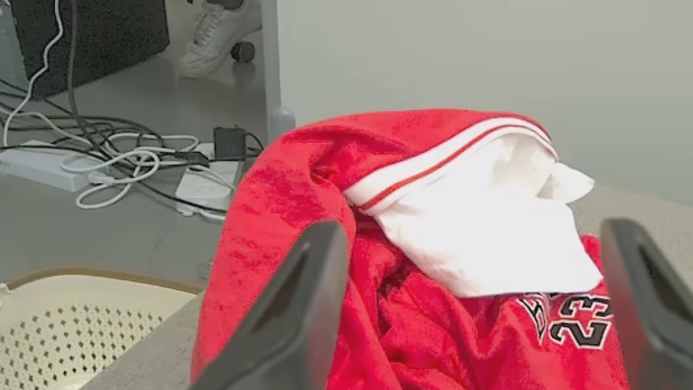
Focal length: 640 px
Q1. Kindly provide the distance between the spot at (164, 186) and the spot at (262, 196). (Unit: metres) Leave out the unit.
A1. 1.148

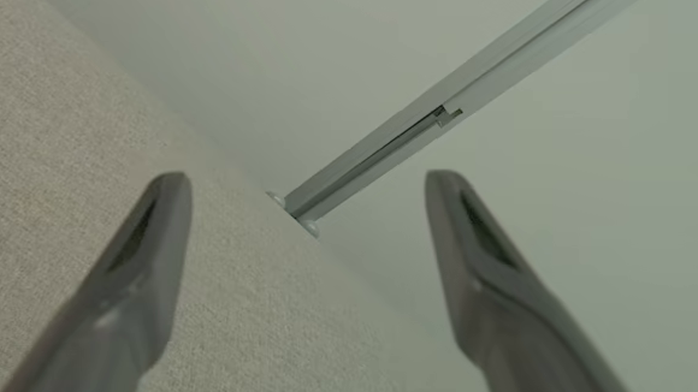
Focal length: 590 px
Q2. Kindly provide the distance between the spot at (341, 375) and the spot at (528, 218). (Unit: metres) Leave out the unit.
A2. 0.554

